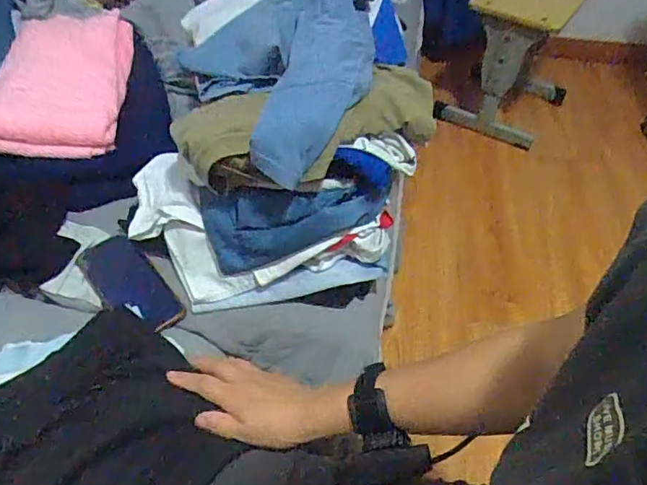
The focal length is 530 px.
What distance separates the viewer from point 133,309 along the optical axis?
628 mm

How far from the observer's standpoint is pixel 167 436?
537 millimetres

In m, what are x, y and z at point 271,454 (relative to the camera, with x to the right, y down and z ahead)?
(-0.050, 0.205, 0.521)

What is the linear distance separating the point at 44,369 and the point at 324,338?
0.31 metres

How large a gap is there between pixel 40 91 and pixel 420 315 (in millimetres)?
831

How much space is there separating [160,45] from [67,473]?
0.66 m

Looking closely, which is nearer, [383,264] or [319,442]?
[319,442]

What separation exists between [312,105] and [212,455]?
1.205 ft

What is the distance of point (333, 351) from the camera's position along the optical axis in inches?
26.83

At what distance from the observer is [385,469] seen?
477 mm

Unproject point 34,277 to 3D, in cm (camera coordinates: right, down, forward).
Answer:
(-37.2, 4.5, 68.8)

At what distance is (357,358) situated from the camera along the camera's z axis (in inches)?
27.00

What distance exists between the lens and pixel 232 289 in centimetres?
64.6

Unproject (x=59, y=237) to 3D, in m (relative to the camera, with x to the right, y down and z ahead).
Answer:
(-0.342, -0.006, 0.690)

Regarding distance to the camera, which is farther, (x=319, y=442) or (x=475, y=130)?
(x=475, y=130)

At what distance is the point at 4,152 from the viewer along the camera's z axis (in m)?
0.71

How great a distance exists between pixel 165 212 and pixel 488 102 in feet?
3.87

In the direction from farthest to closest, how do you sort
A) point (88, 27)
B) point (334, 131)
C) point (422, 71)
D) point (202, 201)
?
1. point (422, 71)
2. point (88, 27)
3. point (202, 201)
4. point (334, 131)

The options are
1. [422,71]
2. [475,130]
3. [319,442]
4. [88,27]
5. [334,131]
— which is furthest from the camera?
[422,71]

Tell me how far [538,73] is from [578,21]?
0.18 meters

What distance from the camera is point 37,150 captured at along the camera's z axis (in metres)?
0.71

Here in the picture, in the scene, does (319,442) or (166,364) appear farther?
(166,364)

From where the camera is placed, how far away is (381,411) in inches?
19.30
